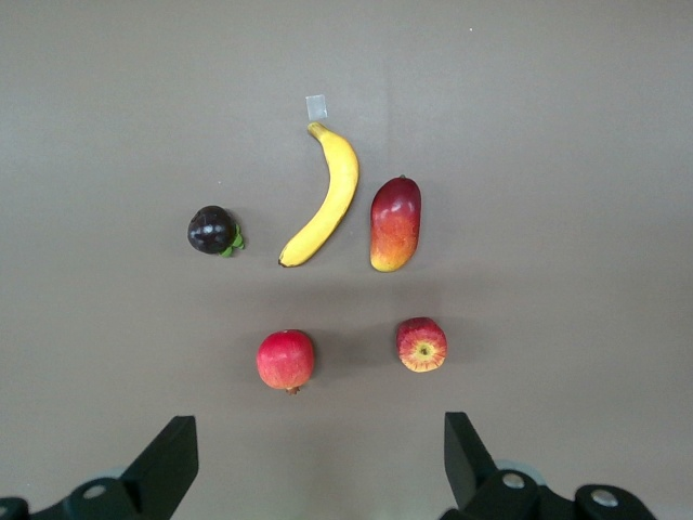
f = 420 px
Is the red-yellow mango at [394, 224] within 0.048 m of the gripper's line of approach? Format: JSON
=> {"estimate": false}
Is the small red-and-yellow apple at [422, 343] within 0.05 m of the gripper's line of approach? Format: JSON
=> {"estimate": false}
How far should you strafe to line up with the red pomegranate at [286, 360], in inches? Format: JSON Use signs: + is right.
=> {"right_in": -2.8}
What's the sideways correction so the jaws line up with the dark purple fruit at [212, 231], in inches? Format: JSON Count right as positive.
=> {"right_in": -6.4}
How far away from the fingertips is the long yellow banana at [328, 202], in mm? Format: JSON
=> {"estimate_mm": 394}
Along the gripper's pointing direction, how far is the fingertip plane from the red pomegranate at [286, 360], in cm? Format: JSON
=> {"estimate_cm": 36.9}
